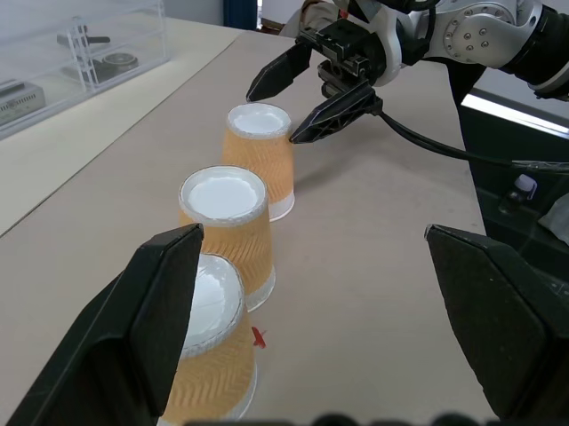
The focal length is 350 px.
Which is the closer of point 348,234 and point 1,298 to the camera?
point 1,298

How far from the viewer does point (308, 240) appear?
297mm

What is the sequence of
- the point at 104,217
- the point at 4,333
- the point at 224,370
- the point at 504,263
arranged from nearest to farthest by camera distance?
the point at 504,263, the point at 224,370, the point at 4,333, the point at 104,217

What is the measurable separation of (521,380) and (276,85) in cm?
30.7

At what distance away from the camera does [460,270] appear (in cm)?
8.5

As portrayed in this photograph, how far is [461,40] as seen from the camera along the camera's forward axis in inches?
12.03

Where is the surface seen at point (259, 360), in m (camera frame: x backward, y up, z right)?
(-0.217, -0.090, -0.016)

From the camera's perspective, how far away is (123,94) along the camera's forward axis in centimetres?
46.9

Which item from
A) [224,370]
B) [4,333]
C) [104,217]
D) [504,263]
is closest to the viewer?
[504,263]

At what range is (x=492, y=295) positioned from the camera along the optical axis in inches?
2.89

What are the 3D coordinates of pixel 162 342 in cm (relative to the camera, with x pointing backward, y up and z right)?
(-7.1, -2.6, -2.5)

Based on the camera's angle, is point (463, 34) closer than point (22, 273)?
No

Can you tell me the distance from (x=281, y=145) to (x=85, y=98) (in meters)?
0.326

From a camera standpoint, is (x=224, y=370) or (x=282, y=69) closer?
(x=224, y=370)

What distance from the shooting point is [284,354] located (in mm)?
221

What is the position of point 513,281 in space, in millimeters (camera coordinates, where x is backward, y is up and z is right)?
(-69, -13, 45)

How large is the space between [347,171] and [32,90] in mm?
362

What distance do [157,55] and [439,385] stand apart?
22.65 inches

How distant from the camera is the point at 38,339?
0.216 meters

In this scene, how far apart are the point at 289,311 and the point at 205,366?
0.347 ft

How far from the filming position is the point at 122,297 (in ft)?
0.212

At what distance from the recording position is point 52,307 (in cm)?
23.3

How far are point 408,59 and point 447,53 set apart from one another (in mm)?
47
